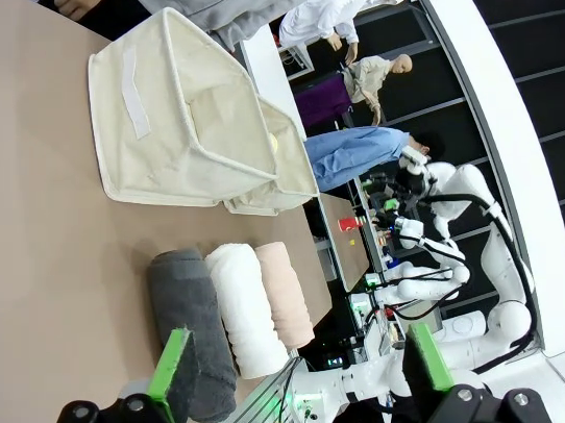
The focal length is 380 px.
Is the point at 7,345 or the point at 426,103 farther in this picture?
the point at 426,103

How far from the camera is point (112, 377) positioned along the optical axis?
33.3cm

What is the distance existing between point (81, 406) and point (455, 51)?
494.3 centimetres

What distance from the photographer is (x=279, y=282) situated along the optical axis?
0.703 metres

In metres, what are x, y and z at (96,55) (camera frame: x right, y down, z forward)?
(-0.254, -0.214, 0.444)

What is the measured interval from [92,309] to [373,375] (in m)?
0.847

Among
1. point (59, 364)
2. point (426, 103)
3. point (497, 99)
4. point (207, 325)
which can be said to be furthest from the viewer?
point (426, 103)

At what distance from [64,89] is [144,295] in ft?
0.894

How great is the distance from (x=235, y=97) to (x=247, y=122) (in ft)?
0.184

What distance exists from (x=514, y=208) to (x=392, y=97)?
2.023 m

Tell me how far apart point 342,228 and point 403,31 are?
132.43 inches

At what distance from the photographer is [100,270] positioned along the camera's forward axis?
0.376 metres

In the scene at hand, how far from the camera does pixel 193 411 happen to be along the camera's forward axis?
378 millimetres

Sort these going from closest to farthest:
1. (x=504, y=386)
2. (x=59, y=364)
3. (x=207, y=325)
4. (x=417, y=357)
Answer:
(x=417, y=357) < (x=59, y=364) < (x=207, y=325) < (x=504, y=386)

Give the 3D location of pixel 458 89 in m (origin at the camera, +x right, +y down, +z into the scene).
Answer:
(2.153, -1.541, 4.173)

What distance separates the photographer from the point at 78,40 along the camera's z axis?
43.7 cm

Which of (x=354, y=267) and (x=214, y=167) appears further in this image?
(x=354, y=267)

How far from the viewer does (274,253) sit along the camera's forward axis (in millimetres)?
716

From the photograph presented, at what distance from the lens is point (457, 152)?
4255 mm

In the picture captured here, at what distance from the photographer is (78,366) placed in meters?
0.302

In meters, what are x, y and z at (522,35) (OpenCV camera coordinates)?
(2.944, -2.233, 3.671)

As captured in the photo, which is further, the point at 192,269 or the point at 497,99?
the point at 497,99

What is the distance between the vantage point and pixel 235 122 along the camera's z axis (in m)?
0.673
